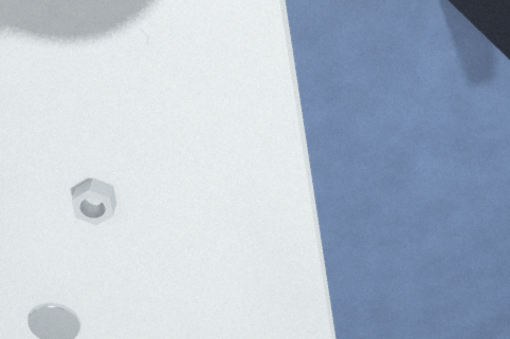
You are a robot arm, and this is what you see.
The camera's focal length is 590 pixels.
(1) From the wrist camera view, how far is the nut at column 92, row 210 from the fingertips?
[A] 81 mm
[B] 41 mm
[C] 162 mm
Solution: [C] 162 mm
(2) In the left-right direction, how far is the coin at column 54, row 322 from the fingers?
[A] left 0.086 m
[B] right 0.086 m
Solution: [A] left 0.086 m
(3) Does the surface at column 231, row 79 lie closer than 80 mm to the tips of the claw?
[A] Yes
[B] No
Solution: [B] No
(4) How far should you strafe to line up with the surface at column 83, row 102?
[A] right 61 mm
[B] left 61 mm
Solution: [B] left 61 mm
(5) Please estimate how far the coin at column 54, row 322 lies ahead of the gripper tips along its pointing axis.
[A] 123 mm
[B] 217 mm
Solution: [A] 123 mm
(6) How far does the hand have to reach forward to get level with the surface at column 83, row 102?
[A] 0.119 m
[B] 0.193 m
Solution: [A] 0.119 m
